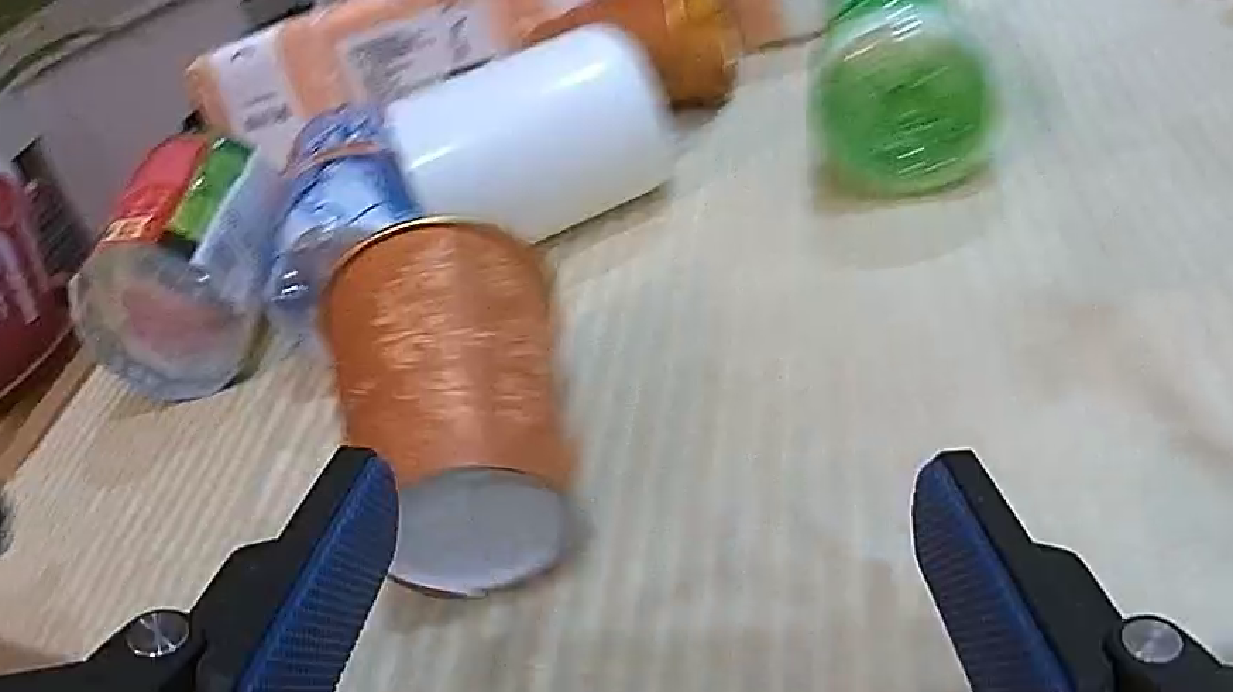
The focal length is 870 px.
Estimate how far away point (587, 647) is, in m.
0.190
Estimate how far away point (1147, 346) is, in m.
0.209
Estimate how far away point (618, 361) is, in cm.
27.6
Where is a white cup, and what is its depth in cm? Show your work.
Position in the image: (557, 134)
Edge pixels: (414, 191), (660, 92)
Size in the image = √((660 − 414)² + (191 − 92)²) = 265 px
Real size ≈ 9.8 cm
Depth = focal length × real size / size in the image = 870 × 9.8 / 265 = 32.2 cm
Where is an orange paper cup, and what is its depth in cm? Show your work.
Position in the image: (432, 312)
Edge pixels: (346, 430), (556, 382)
Size in the image = √((556 − 346)² + (430 − 382)²) = 215 px
Real size ≈ 5.4 cm
Depth = focal length × real size / size in the image = 870 × 5.4 / 215 = 21.9 cm
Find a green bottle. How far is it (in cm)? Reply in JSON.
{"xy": [902, 89], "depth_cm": 28.3}
